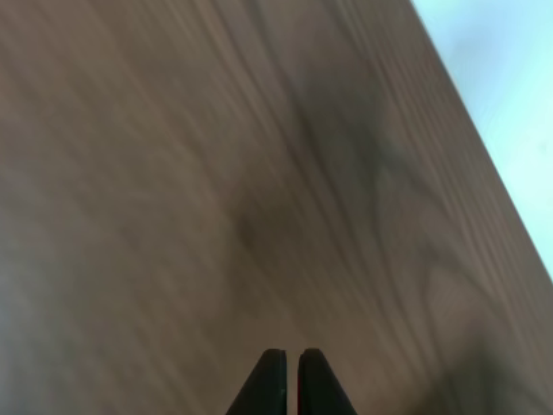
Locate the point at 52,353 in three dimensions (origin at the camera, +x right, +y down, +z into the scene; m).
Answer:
(-0.111, 0.072, 0.218)

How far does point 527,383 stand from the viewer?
352 millimetres

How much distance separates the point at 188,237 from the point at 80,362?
8.4 centimetres

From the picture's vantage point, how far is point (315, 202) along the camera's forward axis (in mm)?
281

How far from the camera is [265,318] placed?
264 mm

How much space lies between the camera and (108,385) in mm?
227

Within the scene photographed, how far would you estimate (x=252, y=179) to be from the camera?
0.265 metres

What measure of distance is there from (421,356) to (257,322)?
0.130 meters

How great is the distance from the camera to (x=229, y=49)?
0.867 feet

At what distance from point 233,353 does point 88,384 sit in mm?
77

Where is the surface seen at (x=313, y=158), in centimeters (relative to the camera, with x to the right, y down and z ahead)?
(2.4, -3.1, 28.3)

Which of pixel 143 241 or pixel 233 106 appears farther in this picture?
pixel 233 106

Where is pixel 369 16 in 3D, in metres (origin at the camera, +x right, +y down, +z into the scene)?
(0.066, -0.133, 0.307)

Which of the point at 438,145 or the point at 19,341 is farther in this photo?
the point at 438,145

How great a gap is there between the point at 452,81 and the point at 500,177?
3.47 inches

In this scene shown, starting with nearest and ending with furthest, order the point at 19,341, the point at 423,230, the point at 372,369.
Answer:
the point at 19,341, the point at 372,369, the point at 423,230

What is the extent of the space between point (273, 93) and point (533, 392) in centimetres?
32.3

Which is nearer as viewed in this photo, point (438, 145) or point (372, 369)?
point (372, 369)

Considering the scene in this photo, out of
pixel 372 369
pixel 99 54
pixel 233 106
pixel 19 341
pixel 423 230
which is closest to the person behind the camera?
pixel 19 341

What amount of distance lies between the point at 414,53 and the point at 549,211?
164mm

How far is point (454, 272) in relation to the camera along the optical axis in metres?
0.326

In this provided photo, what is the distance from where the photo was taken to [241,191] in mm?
262

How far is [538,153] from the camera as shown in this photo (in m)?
0.321
